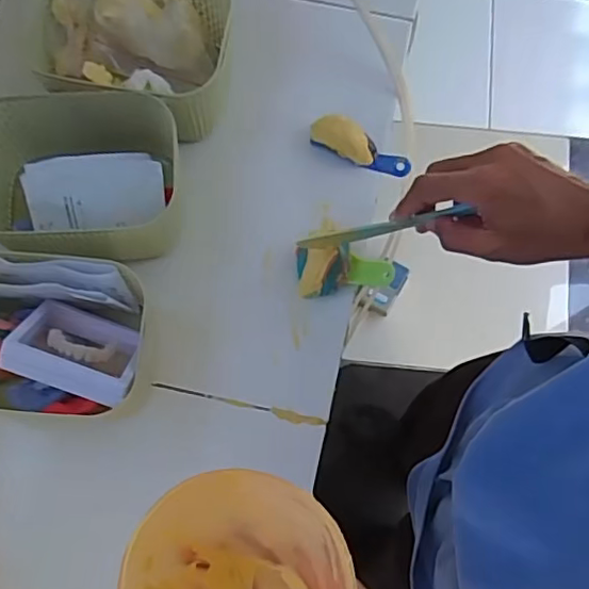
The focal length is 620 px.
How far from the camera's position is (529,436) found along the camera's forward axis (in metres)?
0.332

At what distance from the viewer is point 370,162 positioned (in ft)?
1.884

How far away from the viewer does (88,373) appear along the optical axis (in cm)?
43.2

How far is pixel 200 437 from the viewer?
0.509 metres

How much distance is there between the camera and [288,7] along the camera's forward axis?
0.644 meters

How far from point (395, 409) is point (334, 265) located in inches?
33.07

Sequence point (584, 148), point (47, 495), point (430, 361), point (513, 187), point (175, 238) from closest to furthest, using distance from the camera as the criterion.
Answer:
point (513, 187)
point (47, 495)
point (175, 238)
point (430, 361)
point (584, 148)

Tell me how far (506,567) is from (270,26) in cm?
54.0

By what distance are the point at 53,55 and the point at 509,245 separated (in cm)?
42.5

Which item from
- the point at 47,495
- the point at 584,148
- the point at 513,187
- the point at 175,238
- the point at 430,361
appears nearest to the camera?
the point at 513,187

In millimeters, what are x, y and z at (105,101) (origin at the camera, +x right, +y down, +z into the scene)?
(-152, -150, 514)

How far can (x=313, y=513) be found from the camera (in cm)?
33.5

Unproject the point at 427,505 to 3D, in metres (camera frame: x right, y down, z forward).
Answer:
(0.106, 0.170, 0.475)

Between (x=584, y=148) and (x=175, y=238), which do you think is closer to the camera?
(x=175, y=238)

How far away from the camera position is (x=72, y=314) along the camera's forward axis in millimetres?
499

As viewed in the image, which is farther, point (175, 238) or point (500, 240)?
point (175, 238)

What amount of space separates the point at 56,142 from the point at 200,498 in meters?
0.356

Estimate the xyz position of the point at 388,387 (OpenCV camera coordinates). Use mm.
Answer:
(202, 208, 1326)

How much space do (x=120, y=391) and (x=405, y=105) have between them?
0.394m

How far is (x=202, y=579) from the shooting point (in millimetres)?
349

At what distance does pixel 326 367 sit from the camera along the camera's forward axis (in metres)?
0.525

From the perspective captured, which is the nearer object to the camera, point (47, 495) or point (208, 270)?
point (47, 495)

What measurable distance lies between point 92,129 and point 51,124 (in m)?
0.032
